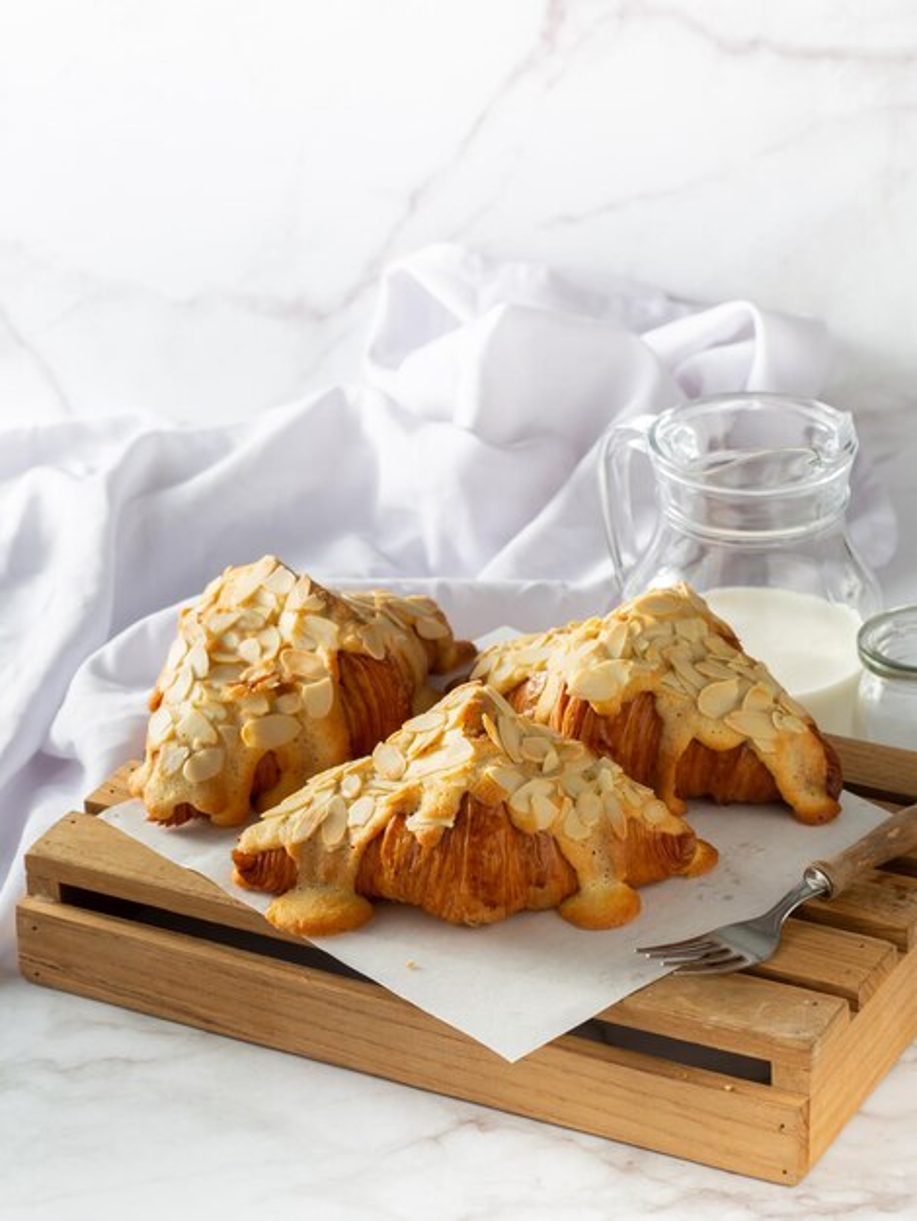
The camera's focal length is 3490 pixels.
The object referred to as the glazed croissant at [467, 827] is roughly fourteen centimetres long.
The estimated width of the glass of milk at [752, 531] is ten centimetres.
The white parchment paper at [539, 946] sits one hundred eleven centimetres from the camera.
